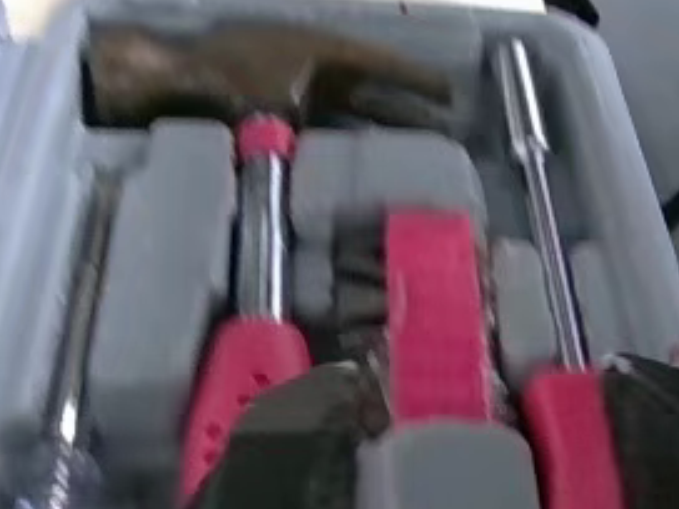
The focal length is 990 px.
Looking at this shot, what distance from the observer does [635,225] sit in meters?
0.178

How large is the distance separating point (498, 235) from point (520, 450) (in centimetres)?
8.7

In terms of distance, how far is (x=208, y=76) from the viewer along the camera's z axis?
0.200 m

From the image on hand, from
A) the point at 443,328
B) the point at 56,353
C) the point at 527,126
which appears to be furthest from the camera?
the point at 527,126

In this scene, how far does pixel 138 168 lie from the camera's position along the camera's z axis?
185 millimetres

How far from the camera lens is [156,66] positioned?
0.200 meters

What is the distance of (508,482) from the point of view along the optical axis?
3.75 inches

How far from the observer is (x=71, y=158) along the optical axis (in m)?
0.186

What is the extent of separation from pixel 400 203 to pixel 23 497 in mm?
78

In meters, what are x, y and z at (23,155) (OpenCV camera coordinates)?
(-0.057, -0.017, 0.181)

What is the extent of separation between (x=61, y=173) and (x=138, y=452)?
5.8cm

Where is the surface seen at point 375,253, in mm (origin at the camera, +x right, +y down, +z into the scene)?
(6, 0, 168)

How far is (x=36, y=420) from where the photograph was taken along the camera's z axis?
149 mm

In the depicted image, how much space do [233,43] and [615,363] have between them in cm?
12.7

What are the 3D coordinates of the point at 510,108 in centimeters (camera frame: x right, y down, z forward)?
(3.4, -2.9, 19.7)

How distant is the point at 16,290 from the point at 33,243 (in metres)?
0.011

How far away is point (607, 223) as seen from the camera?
179 mm

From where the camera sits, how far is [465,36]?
20.2cm

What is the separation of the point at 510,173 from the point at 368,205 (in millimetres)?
36

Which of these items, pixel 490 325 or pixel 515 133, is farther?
pixel 515 133

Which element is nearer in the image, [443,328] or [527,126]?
[443,328]

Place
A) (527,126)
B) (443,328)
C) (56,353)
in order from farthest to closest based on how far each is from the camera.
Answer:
(527,126)
(56,353)
(443,328)

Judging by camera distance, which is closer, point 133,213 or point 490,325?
point 490,325
